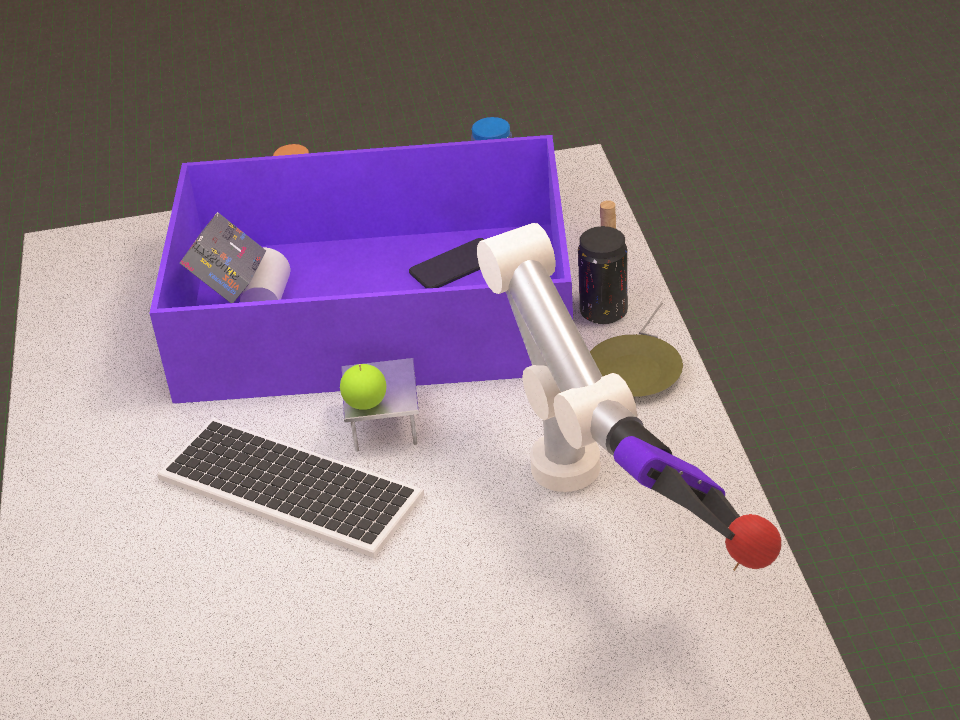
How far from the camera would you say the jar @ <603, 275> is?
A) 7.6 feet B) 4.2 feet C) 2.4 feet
A
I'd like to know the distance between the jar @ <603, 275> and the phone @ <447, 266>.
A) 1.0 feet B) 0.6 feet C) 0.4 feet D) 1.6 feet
A
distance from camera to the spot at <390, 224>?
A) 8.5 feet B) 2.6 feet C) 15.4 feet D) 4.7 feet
A
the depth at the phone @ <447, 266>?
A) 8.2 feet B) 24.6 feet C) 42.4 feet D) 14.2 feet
A
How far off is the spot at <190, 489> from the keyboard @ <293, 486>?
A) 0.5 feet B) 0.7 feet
A
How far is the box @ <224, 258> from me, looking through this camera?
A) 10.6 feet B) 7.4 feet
B
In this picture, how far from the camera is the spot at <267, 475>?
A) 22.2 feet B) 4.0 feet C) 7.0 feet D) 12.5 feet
C
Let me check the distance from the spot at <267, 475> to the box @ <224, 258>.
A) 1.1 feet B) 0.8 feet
A
